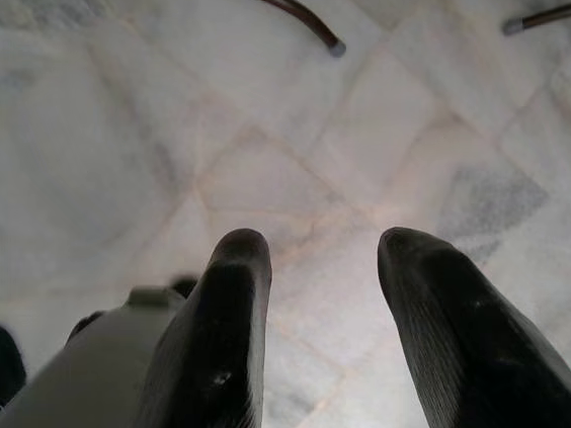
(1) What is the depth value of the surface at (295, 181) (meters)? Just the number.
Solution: 0.688
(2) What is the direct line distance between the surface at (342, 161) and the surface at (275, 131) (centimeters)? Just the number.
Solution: 12.5
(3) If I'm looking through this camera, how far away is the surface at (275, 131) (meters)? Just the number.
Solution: 0.692
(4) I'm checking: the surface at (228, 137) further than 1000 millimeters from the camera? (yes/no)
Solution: No
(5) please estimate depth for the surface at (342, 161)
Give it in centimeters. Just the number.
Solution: 70.2
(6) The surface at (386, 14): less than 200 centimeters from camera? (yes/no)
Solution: Yes
